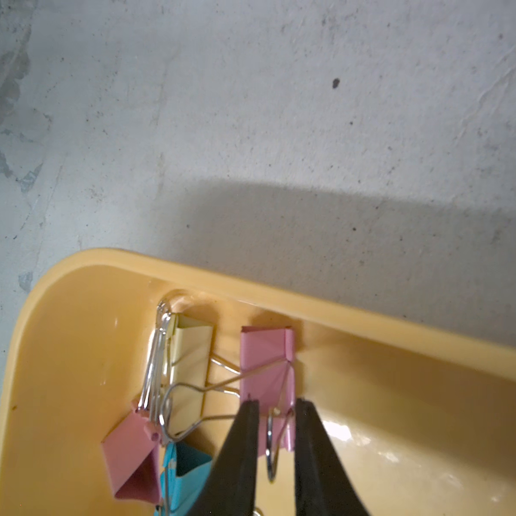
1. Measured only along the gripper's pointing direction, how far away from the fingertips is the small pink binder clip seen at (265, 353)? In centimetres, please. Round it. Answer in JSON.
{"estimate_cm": 4}
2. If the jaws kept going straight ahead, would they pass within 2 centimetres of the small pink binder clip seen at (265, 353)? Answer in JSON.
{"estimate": true}
